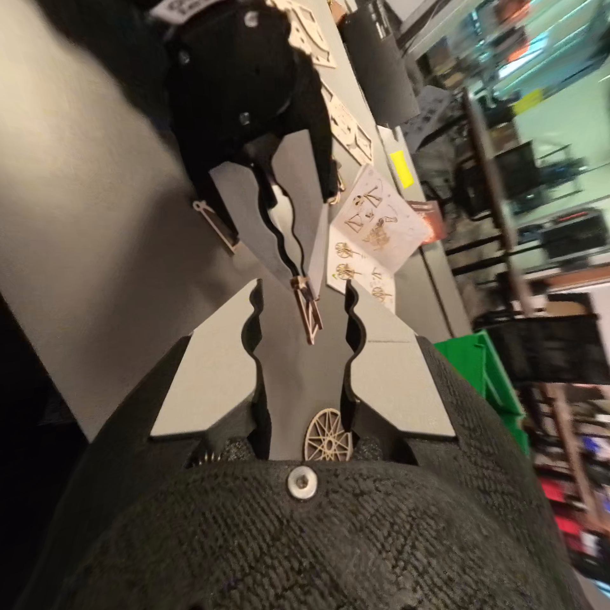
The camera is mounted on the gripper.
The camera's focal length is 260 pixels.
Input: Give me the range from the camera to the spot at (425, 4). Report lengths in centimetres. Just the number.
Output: 367.3
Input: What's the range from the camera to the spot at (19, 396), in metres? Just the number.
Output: 0.145
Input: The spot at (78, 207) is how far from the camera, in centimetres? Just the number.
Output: 15.4
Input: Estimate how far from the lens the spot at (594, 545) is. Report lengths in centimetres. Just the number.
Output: 354.5
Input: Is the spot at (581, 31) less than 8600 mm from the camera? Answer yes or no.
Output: yes
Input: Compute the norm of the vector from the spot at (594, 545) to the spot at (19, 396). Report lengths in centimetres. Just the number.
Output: 629.7
